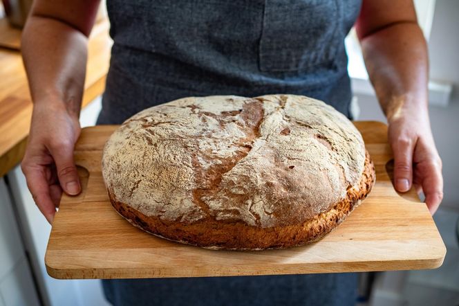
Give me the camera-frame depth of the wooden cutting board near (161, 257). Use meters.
Approx. 0.712 meters.

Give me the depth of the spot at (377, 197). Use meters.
Approx. 0.790 meters.

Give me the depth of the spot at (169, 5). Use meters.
Approx. 0.860 meters.

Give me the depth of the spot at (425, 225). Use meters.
Approx. 0.754 meters.

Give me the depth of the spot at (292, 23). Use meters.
Approx. 0.866 meters.

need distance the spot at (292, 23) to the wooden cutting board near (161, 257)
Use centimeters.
Approx. 34.0 centimeters.

